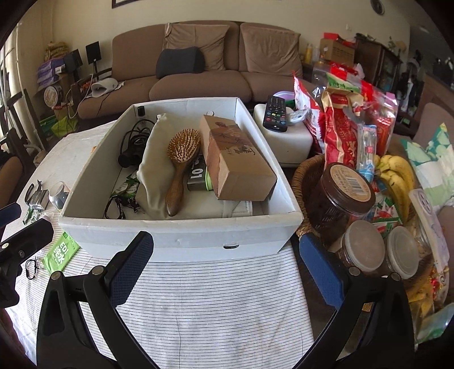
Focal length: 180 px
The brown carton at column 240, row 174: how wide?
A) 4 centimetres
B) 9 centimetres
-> B
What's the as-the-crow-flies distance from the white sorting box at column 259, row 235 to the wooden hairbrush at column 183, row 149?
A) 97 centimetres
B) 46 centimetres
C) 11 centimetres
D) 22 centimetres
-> D
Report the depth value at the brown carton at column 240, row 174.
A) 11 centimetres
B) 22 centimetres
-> B
